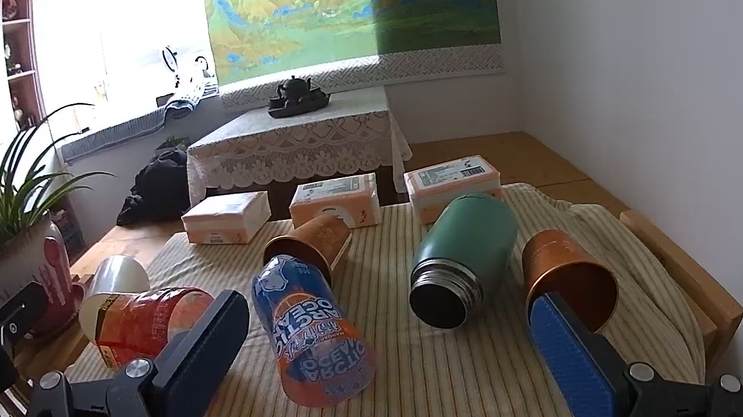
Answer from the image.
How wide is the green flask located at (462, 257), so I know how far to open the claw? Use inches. 2.8 inches
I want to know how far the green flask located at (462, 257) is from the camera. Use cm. 25.9 centimeters
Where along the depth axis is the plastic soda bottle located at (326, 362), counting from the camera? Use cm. 20.4 centimeters
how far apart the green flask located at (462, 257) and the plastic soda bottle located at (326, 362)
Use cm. 12.3 centimeters
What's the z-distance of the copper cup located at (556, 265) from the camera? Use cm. 22.2 centimeters
